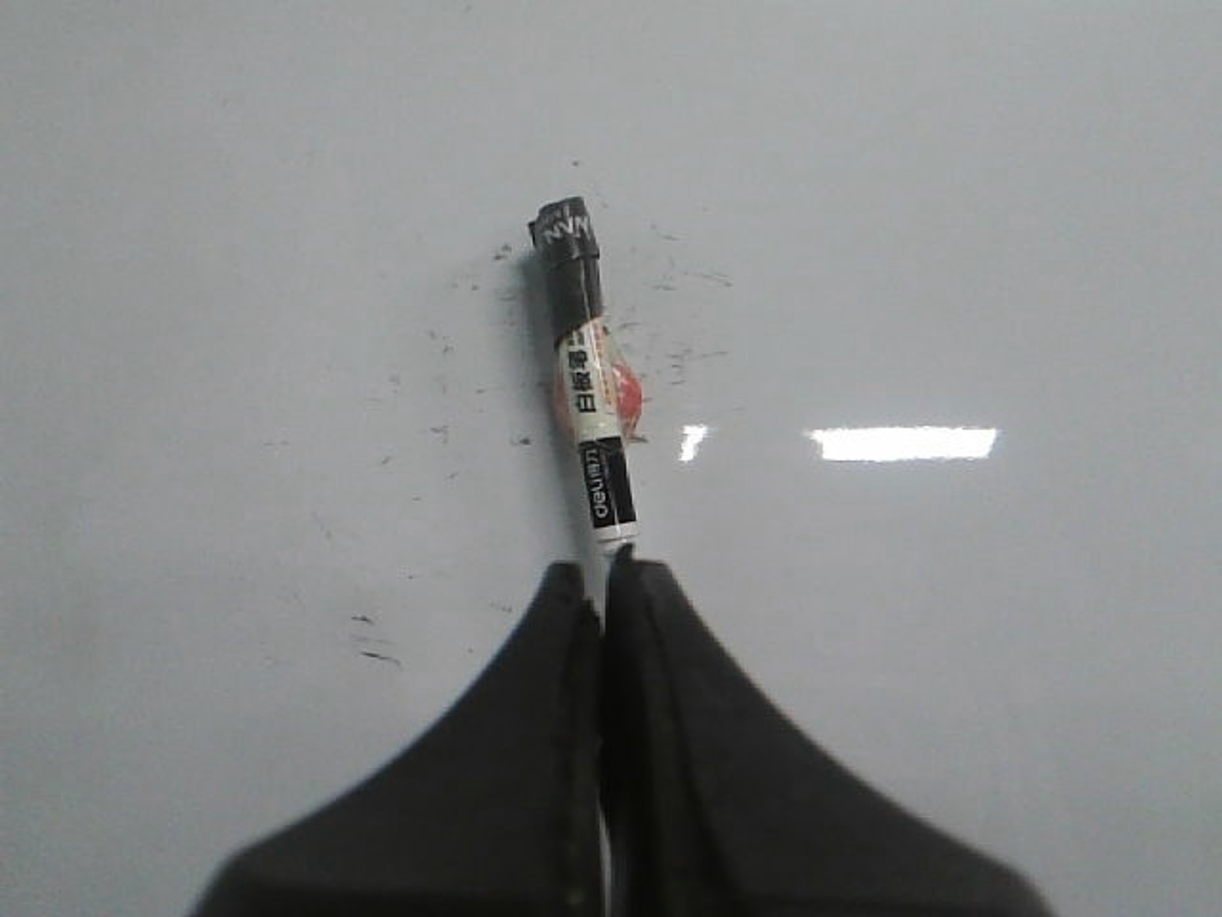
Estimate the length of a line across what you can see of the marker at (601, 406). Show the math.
Physical size ≈ 11.0 cm
Opposite edges: (548, 205), (636, 534)
Apparent size = sqrt((636 - 548)^2 + (534 - 205)^2) = 341 px
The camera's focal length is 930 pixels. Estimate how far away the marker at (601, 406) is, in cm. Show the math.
Depth = focal length * physical size / apparent size = 930 * 11.0 / 341 = 30.0 cm
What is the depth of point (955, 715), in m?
0.312
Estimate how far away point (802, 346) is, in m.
0.326
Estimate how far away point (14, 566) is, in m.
0.319
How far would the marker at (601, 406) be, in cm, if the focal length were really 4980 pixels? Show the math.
Depth = focal length * physical size / apparent size = 4980 * 11.0 / 341 = 160.6 cm
